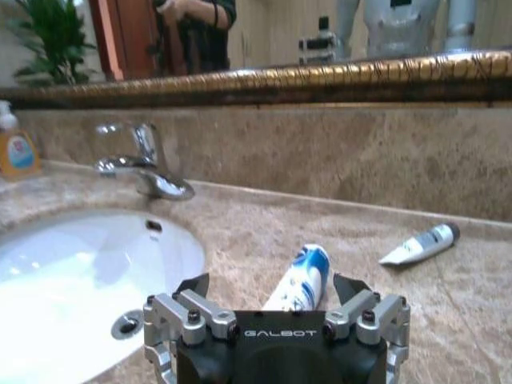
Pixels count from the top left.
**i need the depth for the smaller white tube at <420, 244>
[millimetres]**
about 318 mm

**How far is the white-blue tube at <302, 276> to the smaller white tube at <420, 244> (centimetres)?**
about 16.9 cm

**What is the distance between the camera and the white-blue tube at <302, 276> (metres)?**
about 0.253 m

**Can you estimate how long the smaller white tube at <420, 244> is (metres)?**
about 0.108 m

